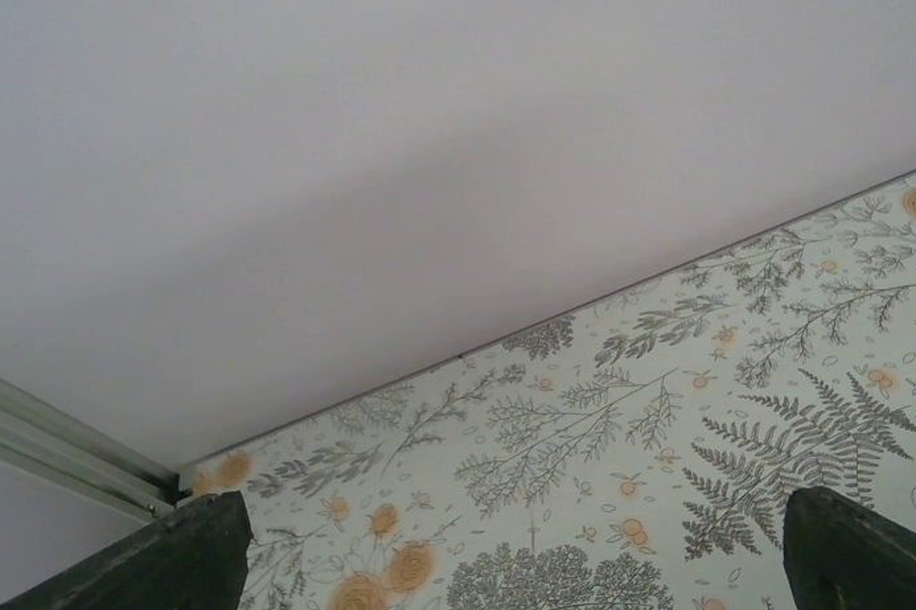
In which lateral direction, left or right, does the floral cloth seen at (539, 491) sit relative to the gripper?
right
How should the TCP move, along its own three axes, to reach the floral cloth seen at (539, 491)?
right 2.0 cm, down 18.7 cm, forward 21.5 cm
